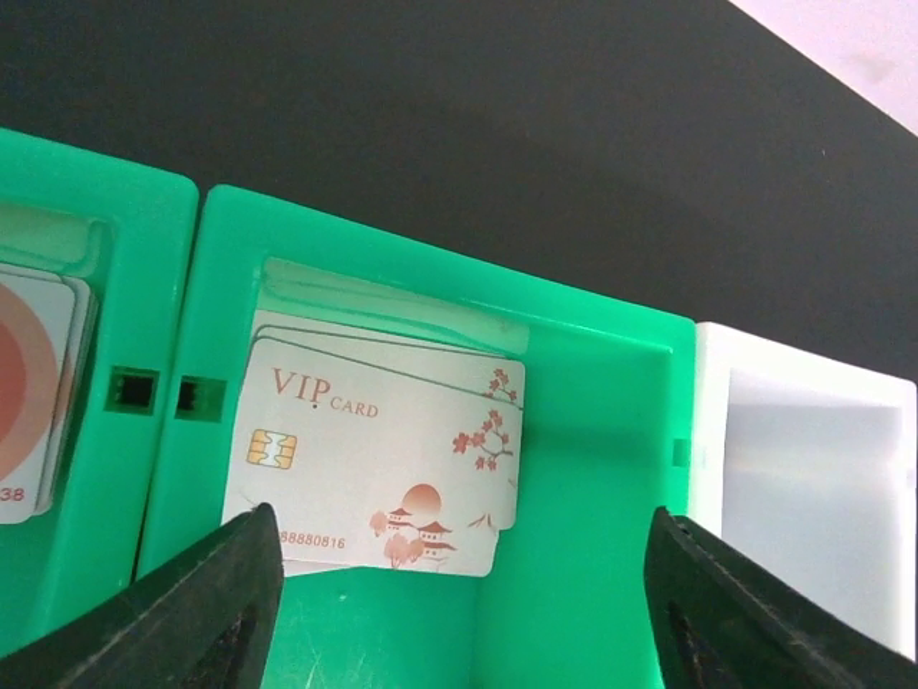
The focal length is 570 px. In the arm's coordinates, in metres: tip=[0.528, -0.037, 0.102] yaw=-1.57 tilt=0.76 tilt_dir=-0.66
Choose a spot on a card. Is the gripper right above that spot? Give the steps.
Card: at (355, 448)
Spot straight below the gripper: (344, 498)
Error right in the picture ≈ 0.003 m
Error up in the picture ≈ 0.013 m
Picture right, in the arm's axes = (cos(yaw), sin(yaw)) = (cos(-1.57), sin(-1.57)) = (0.001, -1.000)
Picture up, in the arm's axes = (-sin(yaw), cos(yaw)) = (1.000, 0.001)
Move = error right × picture right + error up × picture up = 0.003 × (0.001, -1.000) + 0.013 × (1.000, 0.001) = (0.013, -0.003) m
Target = tip + move = (0.528, -0.037) + (0.013, -0.003) = (0.541, -0.040) m
Distance to move = √(0.013² + (-0.003)²) = 0.013 m
Lined up (within 0.02 m)? 0.013 < 0.02, so yes
